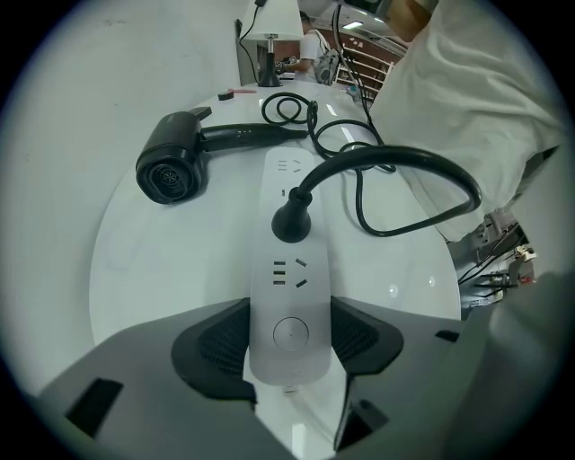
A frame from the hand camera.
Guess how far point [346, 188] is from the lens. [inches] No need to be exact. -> Roughly 7 in.
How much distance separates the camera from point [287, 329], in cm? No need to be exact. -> Estimated at 7 cm.
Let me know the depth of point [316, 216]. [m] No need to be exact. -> I'd say 0.10 m.
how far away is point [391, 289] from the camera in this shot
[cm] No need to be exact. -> I'd say 12 cm.
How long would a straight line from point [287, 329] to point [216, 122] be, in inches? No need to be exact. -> I'd say 14 in.
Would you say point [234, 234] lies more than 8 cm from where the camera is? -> Yes.
